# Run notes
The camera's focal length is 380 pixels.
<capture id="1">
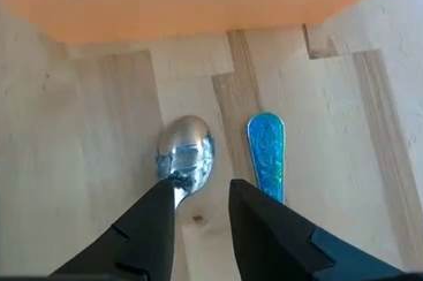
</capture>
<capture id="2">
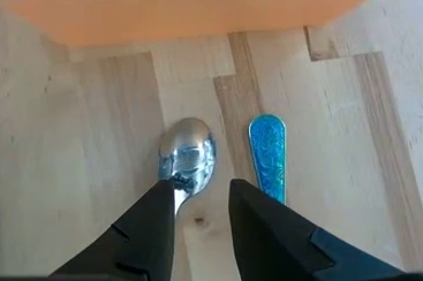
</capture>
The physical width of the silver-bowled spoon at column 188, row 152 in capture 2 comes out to 3.3 centimetres.
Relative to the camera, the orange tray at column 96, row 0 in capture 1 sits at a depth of 14.6 centimetres.
